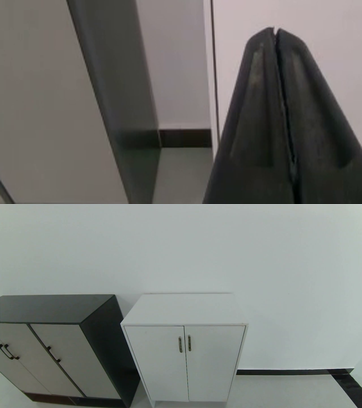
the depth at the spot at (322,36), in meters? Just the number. 0.558
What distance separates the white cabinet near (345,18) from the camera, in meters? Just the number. 0.532
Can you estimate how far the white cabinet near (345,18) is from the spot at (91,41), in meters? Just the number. 0.362
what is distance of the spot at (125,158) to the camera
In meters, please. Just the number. 0.829
